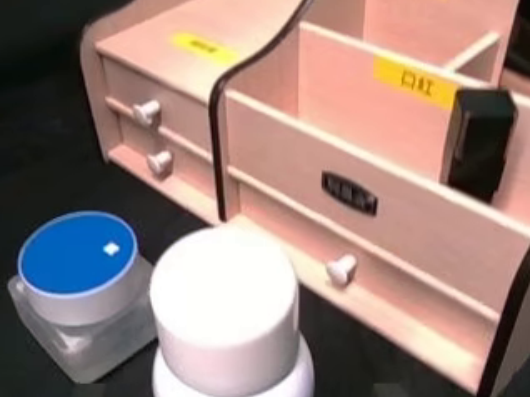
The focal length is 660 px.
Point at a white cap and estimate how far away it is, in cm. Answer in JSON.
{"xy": [222, 284], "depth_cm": 15.6}
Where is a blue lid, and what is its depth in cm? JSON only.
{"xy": [82, 251], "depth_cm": 29.8}
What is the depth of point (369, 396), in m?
0.291
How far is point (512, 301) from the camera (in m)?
0.233
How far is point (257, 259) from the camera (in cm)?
15.9
